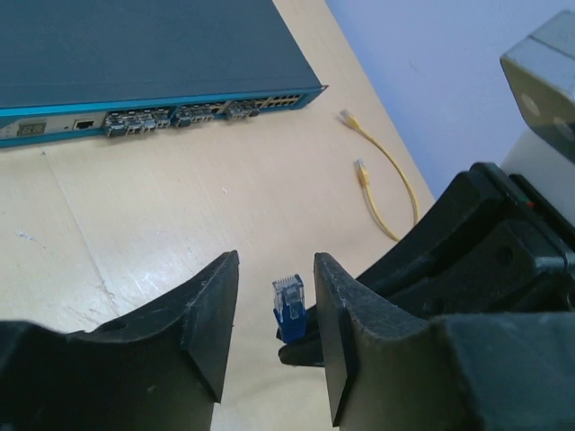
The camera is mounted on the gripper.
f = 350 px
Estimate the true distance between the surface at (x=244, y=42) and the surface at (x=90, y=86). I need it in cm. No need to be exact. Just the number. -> 20
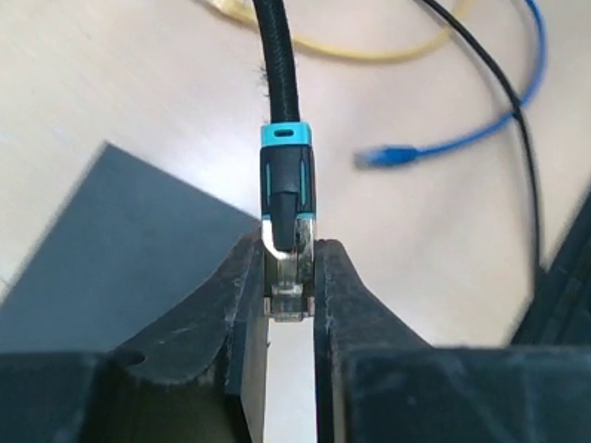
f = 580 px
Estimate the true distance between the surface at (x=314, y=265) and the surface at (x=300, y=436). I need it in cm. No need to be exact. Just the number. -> 23
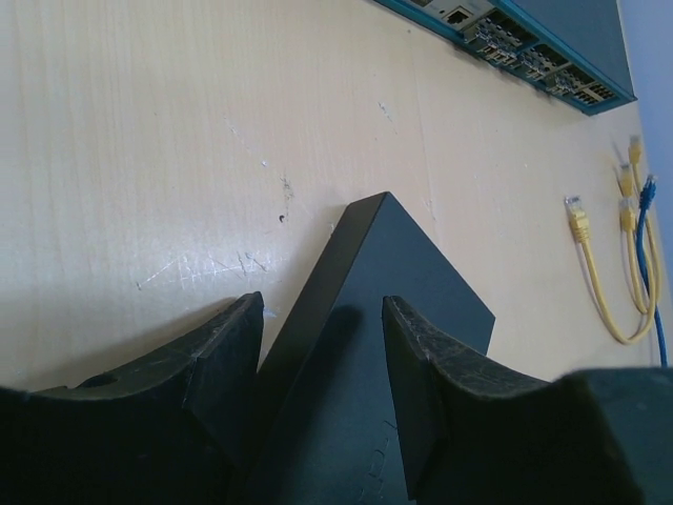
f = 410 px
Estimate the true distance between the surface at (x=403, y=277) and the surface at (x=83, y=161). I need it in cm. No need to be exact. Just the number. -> 12
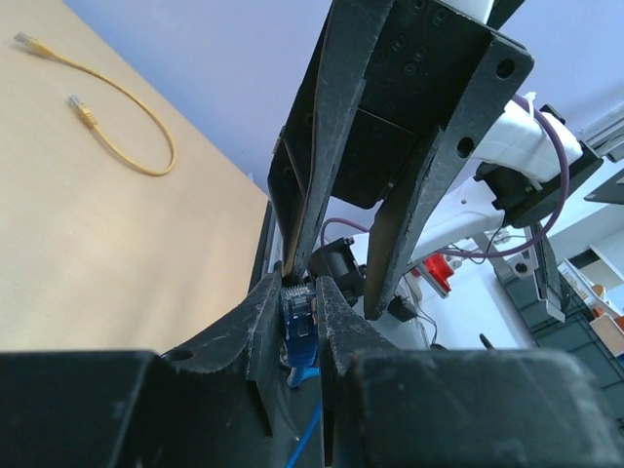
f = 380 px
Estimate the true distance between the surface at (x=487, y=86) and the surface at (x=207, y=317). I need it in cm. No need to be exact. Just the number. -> 39
